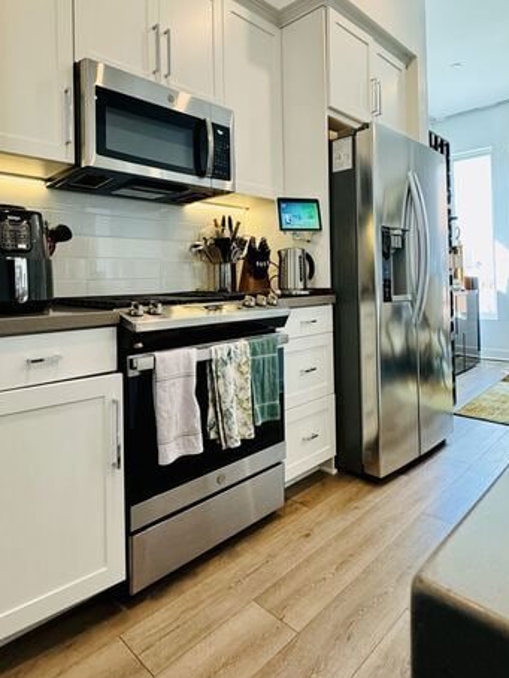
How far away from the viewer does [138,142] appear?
178 centimetres

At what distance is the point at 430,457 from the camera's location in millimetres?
2782

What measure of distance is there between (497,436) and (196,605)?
2.26 metres

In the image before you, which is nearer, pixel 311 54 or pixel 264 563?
pixel 264 563

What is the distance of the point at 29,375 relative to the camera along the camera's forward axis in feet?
4.20

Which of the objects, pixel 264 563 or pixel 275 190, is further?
pixel 275 190

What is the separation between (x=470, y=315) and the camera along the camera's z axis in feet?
16.8

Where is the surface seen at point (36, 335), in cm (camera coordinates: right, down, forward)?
(-61, -2, 128)

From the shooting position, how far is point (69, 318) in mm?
1329

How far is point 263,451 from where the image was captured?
1.98 metres

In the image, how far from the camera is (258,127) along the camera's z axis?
7.77ft

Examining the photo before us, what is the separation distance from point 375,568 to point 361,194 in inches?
62.9

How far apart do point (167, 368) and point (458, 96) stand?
5.18 metres

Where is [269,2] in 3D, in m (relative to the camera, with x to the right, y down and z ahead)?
(0.08, -1.83, 2.27)

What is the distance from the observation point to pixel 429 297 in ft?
8.74

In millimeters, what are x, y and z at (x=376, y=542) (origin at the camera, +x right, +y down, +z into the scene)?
(470, 766, 1947)

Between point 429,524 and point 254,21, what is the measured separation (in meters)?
2.57

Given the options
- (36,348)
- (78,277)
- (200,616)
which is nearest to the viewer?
(36,348)

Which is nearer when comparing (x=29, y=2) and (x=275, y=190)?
(x=29, y=2)

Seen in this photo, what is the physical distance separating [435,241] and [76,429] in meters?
2.22

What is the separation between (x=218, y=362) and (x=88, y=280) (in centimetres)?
79

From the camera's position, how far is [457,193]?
18.6 feet

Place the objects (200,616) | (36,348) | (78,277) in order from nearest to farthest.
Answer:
(36,348)
(200,616)
(78,277)
